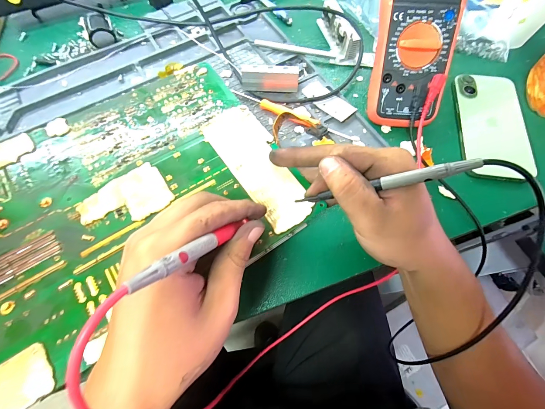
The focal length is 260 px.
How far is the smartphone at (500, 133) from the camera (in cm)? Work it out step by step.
Edge pixels: (479, 75), (505, 179)
True size across the view: about 12.5 cm
Size in the image = sqrt((505 - 479)^2 + (179 - 75)^2) = 107 px
Distance = focal length * true size / size in the image = 260 * 12.5 / 107 = 30.4 cm
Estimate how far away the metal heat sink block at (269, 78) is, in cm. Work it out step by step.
Edge pixels: (241, 77), (298, 79)
True size across the view: about 7.2 cm
Size in the image = sqrt((298 - 241)^2 + (79 - 77)^2) = 57 px
Distance = focal length * true size / size in the image = 260 * 7.2 / 57 = 32.8 cm
